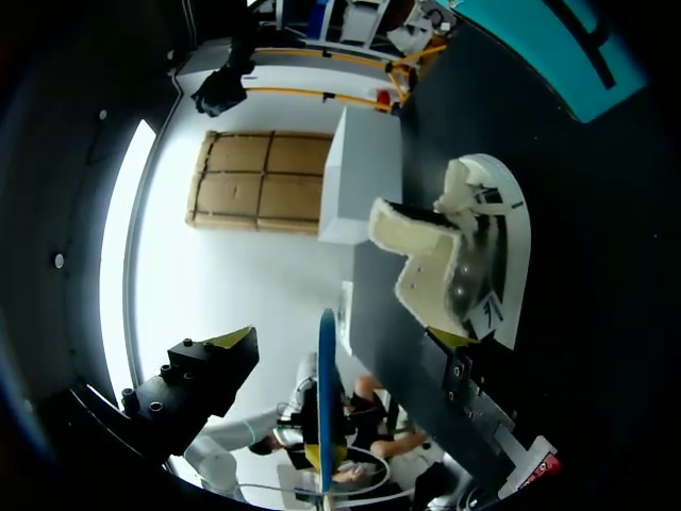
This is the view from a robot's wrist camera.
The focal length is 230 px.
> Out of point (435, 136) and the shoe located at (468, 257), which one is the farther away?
point (435, 136)
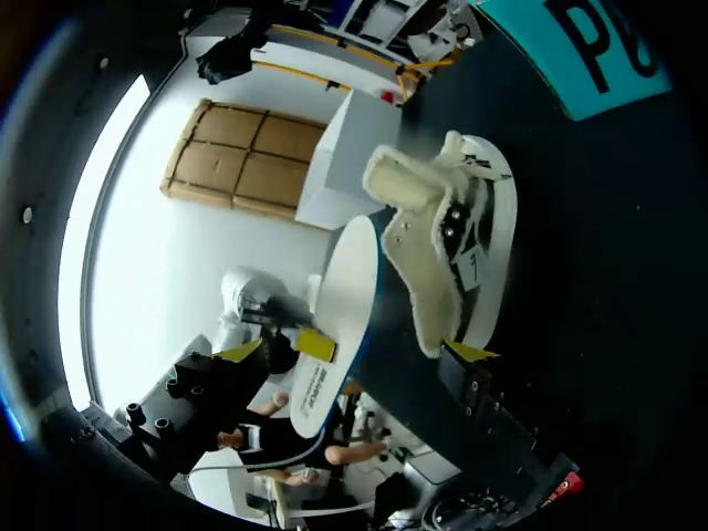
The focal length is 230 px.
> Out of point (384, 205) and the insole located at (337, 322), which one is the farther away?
point (384, 205)
